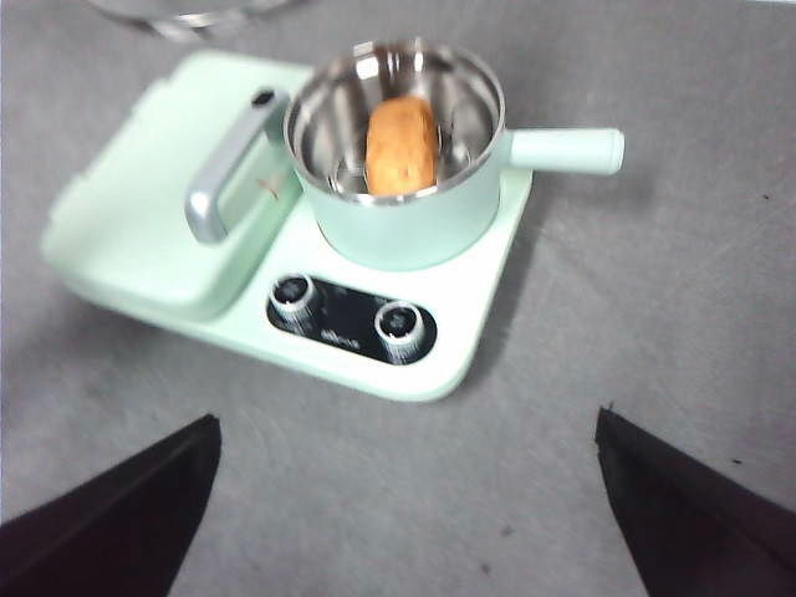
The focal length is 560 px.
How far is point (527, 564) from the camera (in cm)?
36.4
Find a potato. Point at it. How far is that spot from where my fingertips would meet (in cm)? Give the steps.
Where the fingertips would meet: at (412, 431), depth ≈ 12.3 cm
Potato: at (401, 146), depth ≈ 38.3 cm
Forward = object depth − fingertip depth = 38.3 − 12.3 = 26.0 cm
Right of the fingertips ≈ -0.6 cm
Down from the fingertips ≈ -13.3 cm
Distance = √(forward² + right² + down²) = √(26.0² + (-0.6)² + (-13.3)²) = 29.2 cm
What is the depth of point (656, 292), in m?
0.455
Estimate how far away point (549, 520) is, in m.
0.376
